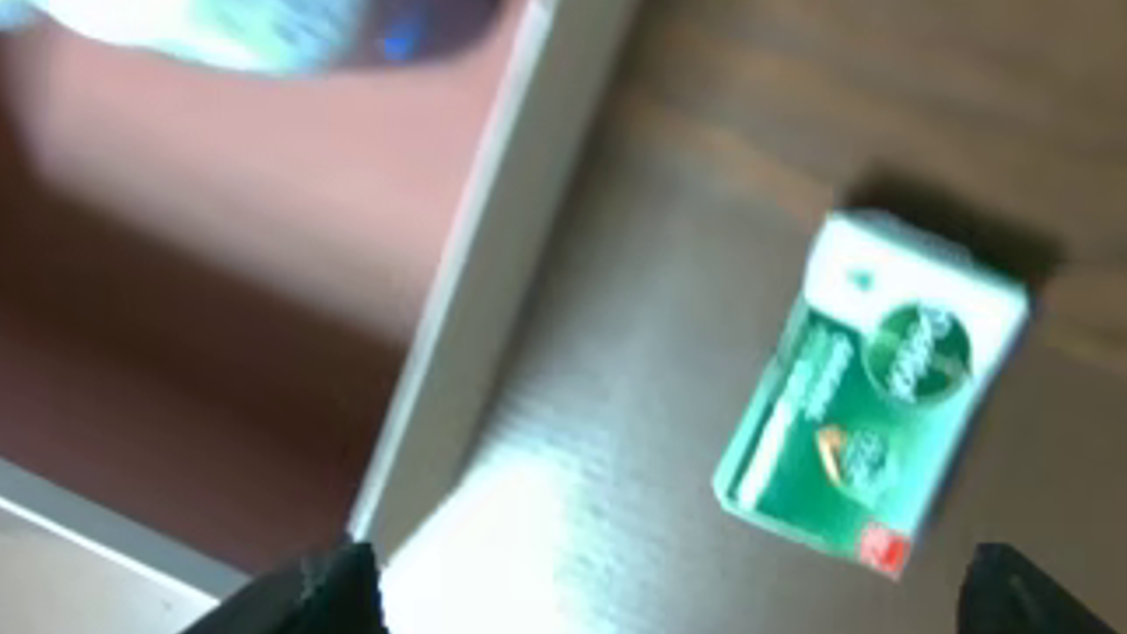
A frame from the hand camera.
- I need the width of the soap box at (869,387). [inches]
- About 2.1 in.
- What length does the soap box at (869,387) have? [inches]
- About 3.6 in.
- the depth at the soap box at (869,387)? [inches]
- About 11.9 in.
